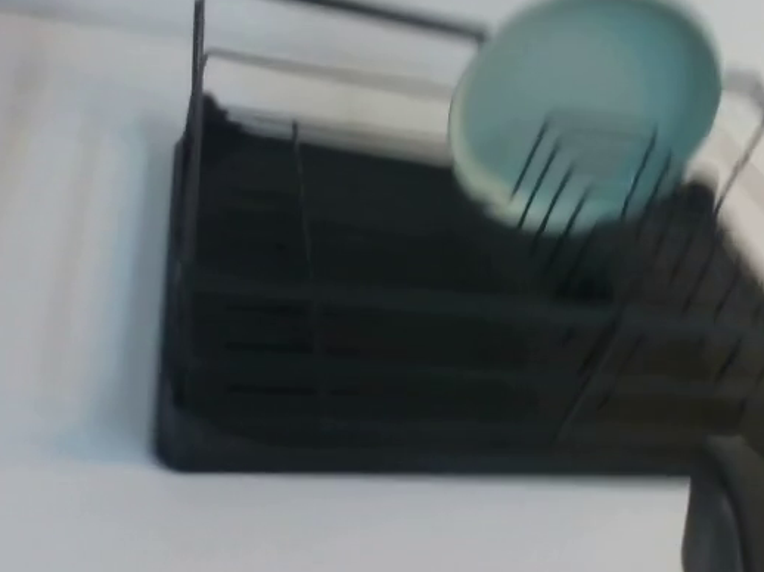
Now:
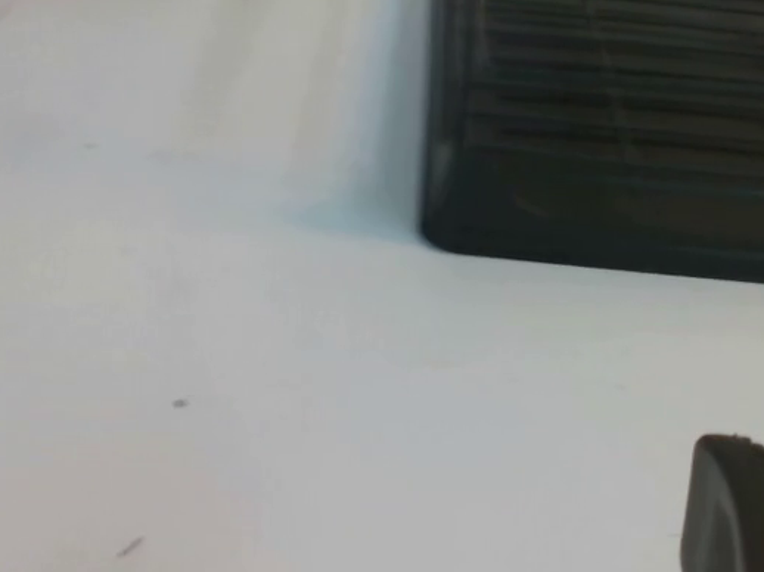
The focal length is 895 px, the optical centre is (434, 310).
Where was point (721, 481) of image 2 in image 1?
on the gripper
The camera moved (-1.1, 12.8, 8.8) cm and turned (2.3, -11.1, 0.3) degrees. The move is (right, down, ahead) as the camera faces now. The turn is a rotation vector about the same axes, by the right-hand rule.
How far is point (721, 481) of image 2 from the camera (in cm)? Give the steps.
In image 1: it moves with the camera, so can't triangulate
Depth by eye ≈ 10.0 cm
